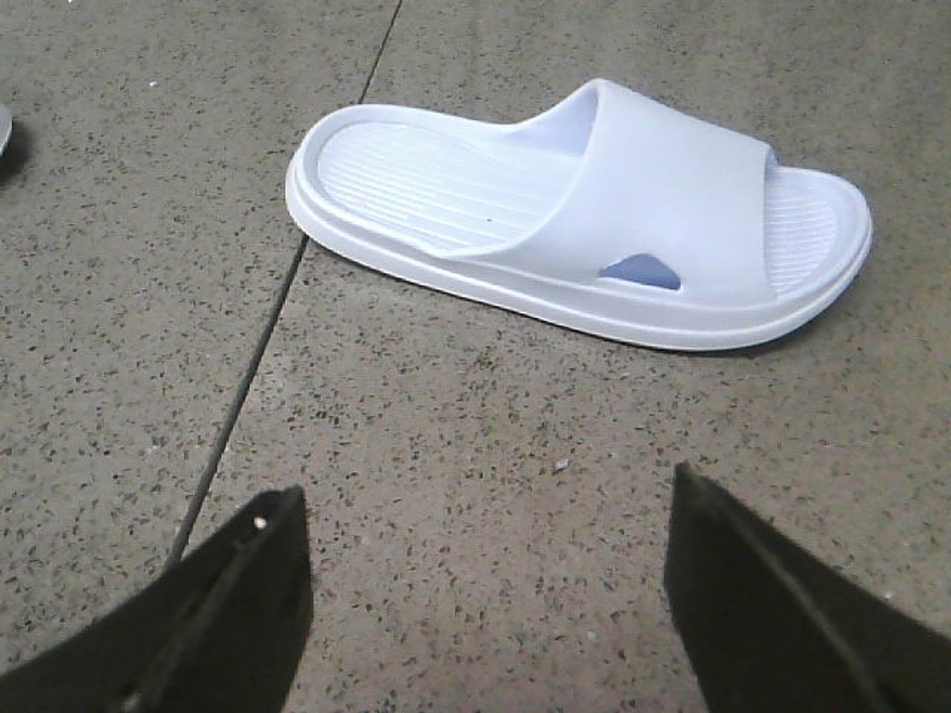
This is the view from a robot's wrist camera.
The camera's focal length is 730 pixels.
Q: Jaw opening for the slipper at (615, 216)? [meters]
A: About 0.100 metres.
Q: The slipper at (615, 216), length end to end? [meters]
A: About 0.229 metres.
